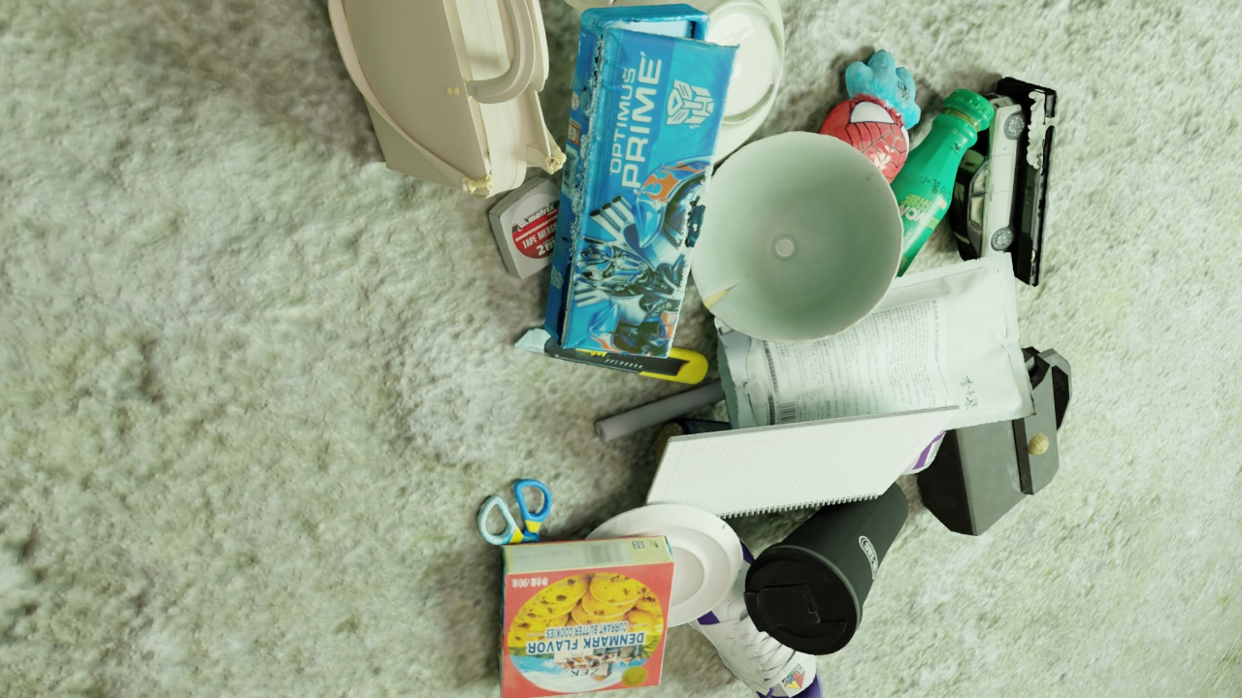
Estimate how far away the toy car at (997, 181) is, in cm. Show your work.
Edge pixels: (1035, 84), (1015, 277)
Physical span: about 18.8 cm
Apparent span = sqrt((1035 - 1015)^2 + (277 - 84)^2) = 194 px
Focal length: about 890 px
Distance = focal length * physical span / apparent span = 890 * 18.8 / 194 = 86.2 cm
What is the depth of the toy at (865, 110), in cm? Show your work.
Edge pixels: (889, 52), (829, 135)
Physical span: about 8.8 cm
Apparent span = sqrt((889 - 829)^2 + (135 - 52)^2) = 102 px
Distance = focal length * physical span / apparent span = 890 * 8.8 / 102 = 76.8 cm
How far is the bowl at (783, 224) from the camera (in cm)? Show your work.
Edge pixels: (695, 242), (903, 241)
Physical span: about 17.4 cm
Apparent span = sqrt((903 - 695)^2 + (242 - 241)^2) = 208 px
Distance = focal length * physical span / apparent span = 890 * 17.4 / 208 = 74.5 cm
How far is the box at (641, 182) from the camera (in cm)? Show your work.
Edge pixels: (661, 6), (617, 354)
Physical span: about 24.3 cm
Apparent span = sqrt((661 - 617)^2 + (354 - 6)^2) = 351 px
Distance = focal length * physical span / apparent span = 890 * 24.3 / 351 = 61.6 cm
